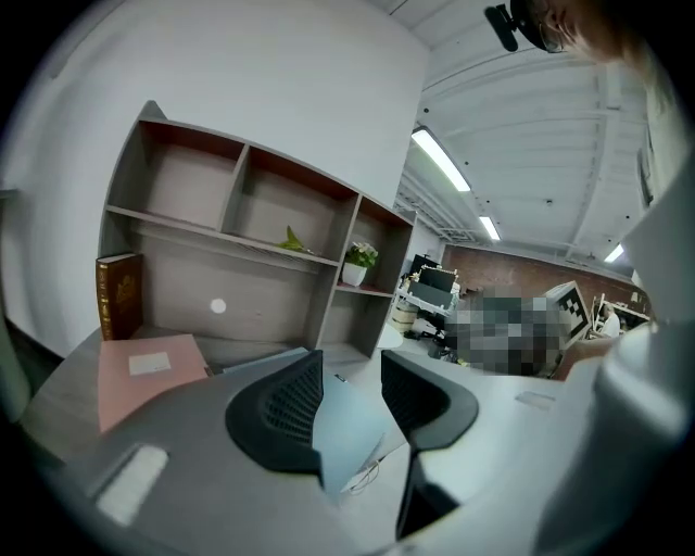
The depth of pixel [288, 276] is 517 mm.
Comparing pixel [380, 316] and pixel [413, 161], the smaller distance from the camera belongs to pixel [380, 316].
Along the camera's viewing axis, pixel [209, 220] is 360 mm out.
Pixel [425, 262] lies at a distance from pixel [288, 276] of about 4661 mm.
